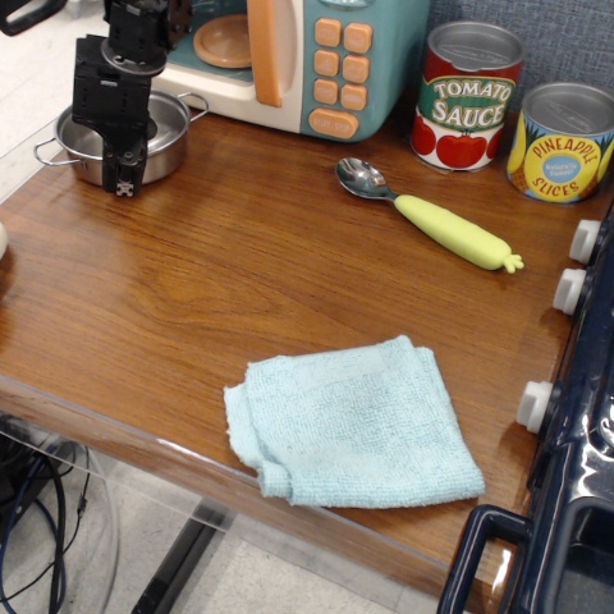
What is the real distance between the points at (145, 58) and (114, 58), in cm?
1.9
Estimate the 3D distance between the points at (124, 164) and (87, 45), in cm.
7.5
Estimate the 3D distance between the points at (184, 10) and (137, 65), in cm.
4.4
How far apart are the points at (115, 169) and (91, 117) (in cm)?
4.0
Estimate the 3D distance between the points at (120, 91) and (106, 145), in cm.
4.1
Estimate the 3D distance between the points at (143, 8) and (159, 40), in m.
0.02
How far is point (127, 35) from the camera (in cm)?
46.3
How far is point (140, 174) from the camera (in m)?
0.53
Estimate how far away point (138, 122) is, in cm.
50.5
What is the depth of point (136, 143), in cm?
49.5
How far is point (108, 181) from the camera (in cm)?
53.1
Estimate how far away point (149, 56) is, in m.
0.47
